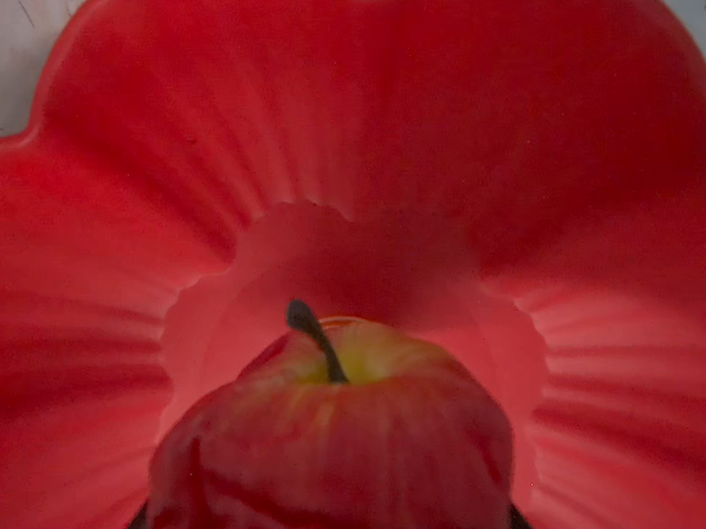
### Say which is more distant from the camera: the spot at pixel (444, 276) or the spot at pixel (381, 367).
The spot at pixel (444, 276).

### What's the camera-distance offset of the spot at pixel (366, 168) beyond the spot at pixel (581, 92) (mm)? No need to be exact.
31 mm.

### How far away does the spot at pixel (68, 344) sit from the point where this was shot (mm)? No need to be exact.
152 mm.

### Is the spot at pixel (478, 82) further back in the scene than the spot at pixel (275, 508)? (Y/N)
Y.

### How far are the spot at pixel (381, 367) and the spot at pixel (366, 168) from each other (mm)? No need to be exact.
74 mm.

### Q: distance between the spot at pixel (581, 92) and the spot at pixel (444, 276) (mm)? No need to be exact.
67 mm.

